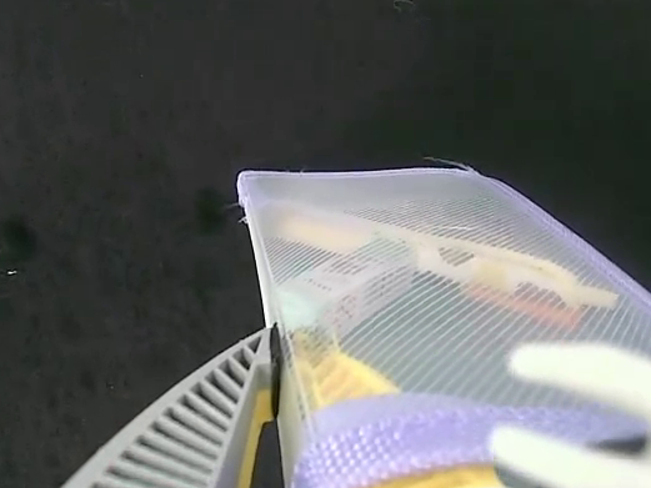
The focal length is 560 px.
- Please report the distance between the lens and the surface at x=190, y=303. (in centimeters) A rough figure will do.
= 30
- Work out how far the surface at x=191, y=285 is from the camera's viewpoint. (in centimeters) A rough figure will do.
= 30
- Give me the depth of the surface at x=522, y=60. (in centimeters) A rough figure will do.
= 33
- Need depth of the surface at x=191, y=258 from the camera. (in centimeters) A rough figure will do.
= 31
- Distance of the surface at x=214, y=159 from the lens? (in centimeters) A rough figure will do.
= 32
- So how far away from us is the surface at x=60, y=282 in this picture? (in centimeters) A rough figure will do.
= 31
